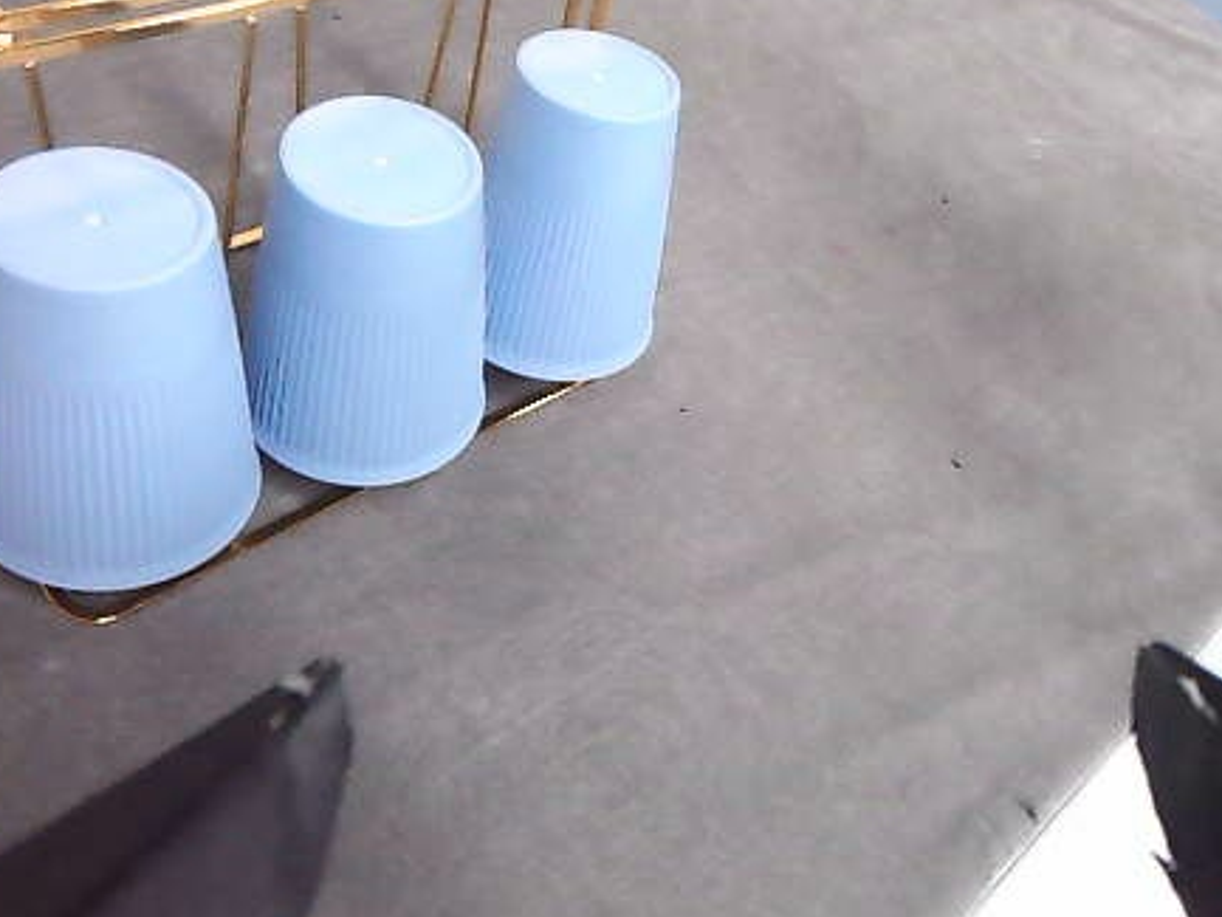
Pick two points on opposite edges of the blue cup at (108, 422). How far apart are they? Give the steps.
Actual size ≈ 12.7 cm
Edges: (108, 148), (108, 588)
Size in the image = 588 - 148 = 440 px
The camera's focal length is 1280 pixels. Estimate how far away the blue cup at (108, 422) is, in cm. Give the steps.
Distance from the camera = focal length * actual size / size in the image = 1280 * 12.7 / 440 = 36.9 cm
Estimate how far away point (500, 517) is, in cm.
48.7
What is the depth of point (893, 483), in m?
0.565
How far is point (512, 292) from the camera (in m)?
0.459
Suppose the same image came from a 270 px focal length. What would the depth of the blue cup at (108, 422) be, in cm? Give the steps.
Distance from the camera = focal length * actual size / size in the image = 270 * 12.7 / 440 = 7.8 cm
